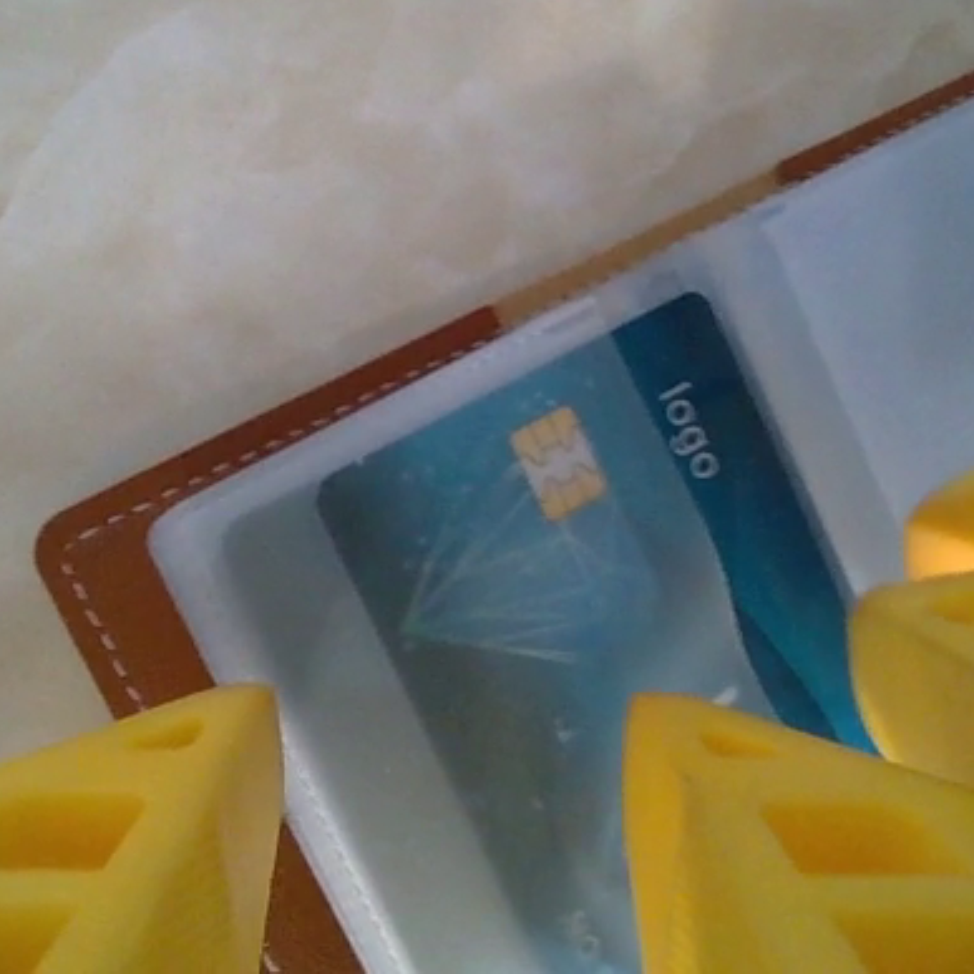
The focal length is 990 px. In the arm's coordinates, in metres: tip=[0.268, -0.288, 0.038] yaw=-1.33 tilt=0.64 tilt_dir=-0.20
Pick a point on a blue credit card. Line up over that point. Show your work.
Blue credit card: at (592, 539)
Spot straight below the gripper: (418, 713)
Error right in the image ≈ 0.020 m
Error up in the image ≈ 0.019 m
Image right, in the arm's axes = (cos(yaw), sin(yaw)) = (cos(-1.33), sin(-1.33)) = (0.238, -0.971)
Image up, in the arm's axes = (-sin(yaw), cos(yaw)) = (0.971, 0.238)
Move = error right * image right + error up * image up = 0.020 * (0.238, -0.971) + 0.019 * (0.971, 0.238) = (0.023, -0.015) m
Target = tip + move = (0.268, -0.288) + (0.023, -0.015) = (0.291, -0.303) m
Distance to move = sqrt(0.023^2 + (-0.015)^2) = 0.027 m
Lined up before the move (within 0.02 m)? 0.027 >= 0.02, so no
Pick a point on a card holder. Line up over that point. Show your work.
Card holder: at (967, 268)
Spot straight below the gripper: (418, 713)
Error right in the image ≈ 0.074 m
Error up in the image ≈ 0.054 m
Image right, in the arm's axes = (cos(yaw), sin(yaw)) = (cos(-1.33), sin(-1.33)) = (0.238, -0.971)
Image up, in the arm's axes = (-sin(yaw), cos(yaw)) = (0.971, 0.238)
Move = error right * image right + error up * image up = 0.074 * (0.238, -0.971) + 0.054 * (0.971, 0.238) = (0.070, -0.059) m
Target = tip + move = (0.268, -0.288) + (0.070, -0.059) = (0.338, -0.347) m
Distance to move = sqrt(0.070^2 + (-0.059)^2) = 0.092 m
Lined up before the move (within 0.02 m)? 0.092 >= 0.02, so no
